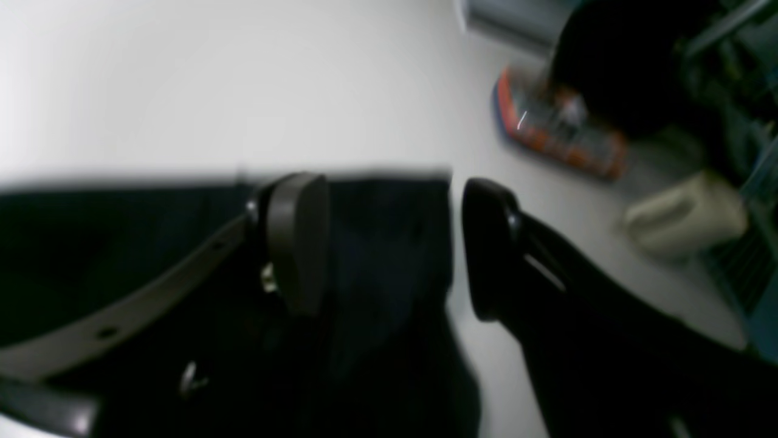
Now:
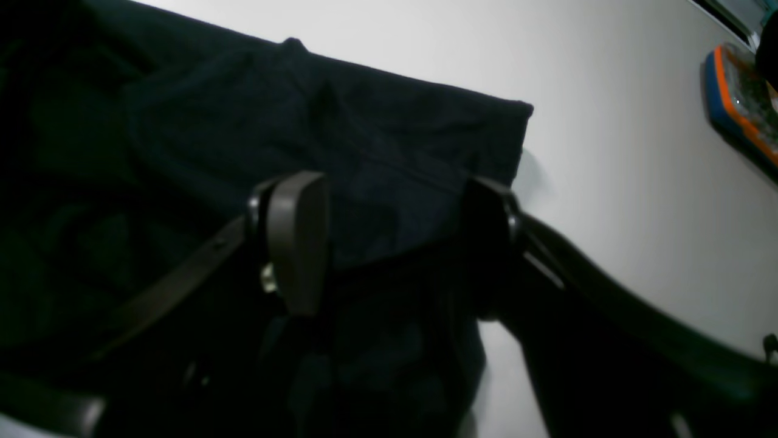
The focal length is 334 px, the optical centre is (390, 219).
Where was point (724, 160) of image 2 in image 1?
[519, 175]
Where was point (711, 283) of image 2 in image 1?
hidden
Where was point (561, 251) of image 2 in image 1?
on the gripper
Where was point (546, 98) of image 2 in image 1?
[342, 151]
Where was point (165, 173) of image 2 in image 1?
out of view
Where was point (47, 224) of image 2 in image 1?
out of view
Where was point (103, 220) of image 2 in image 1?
out of view
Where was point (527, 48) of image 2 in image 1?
[318, 105]
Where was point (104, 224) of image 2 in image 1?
out of view
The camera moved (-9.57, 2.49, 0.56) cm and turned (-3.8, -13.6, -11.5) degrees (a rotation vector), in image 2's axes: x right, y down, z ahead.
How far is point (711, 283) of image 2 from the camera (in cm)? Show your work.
Same point in image 1: hidden, so can't triangulate
Depth ≈ 28.9 cm
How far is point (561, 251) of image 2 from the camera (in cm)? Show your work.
Same point in image 1: it moves with the camera, so can't triangulate
Depth ≈ 7.5 cm
